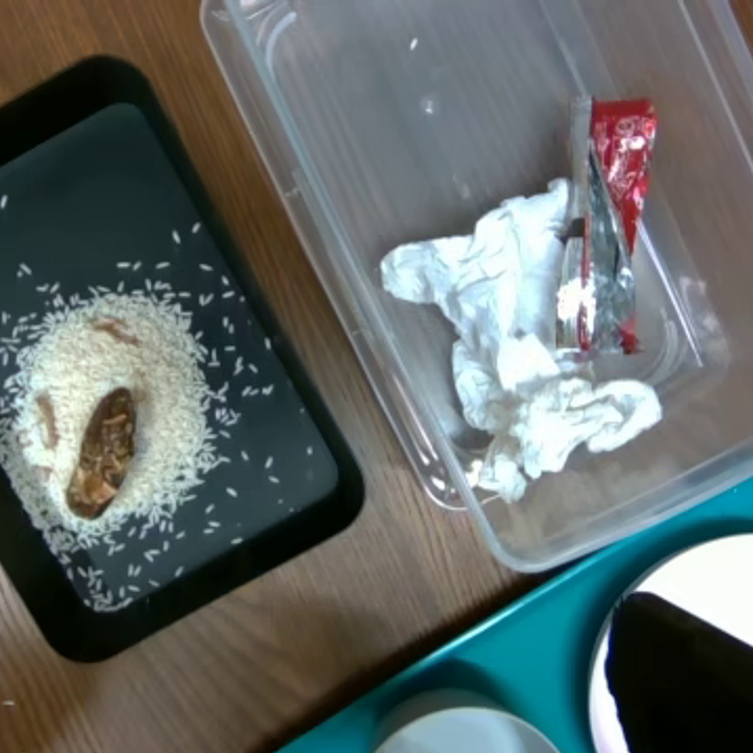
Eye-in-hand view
1. After a 750 millimetres push forward along its pointing axis, is the end effector still shy of the black tray @ 72,154? True or false?
False.
2. Can you see if the black tray @ 72,154 is left of the fingertips? True or false?
True.
3. What's the end-effector-frame vertical offset between the gripper's line and the black tray @ 72,154? (Unit: millimetres)
up: 20
